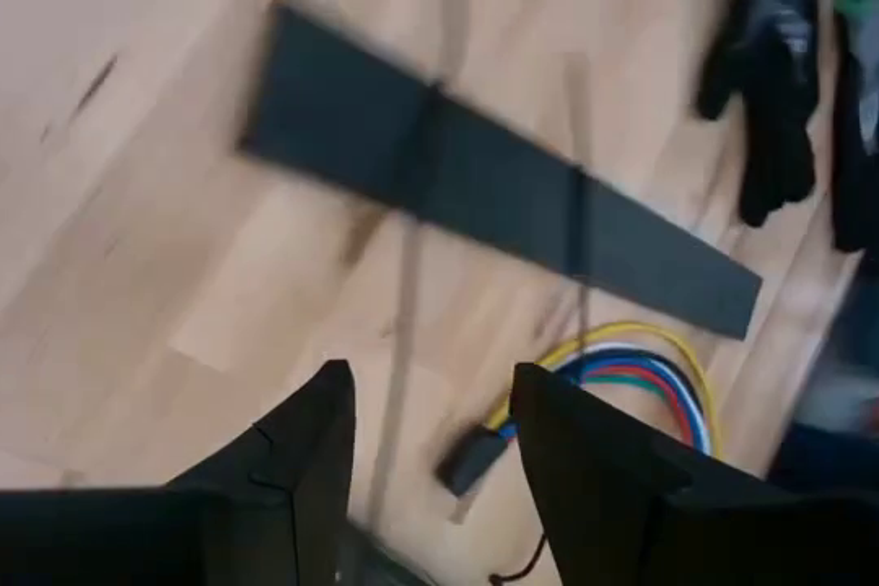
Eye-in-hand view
**Question:** how far the black strip @ column 342, row 104 from gripper fingers
I need it in mm. Leave out the unit.
**Answer:** 118

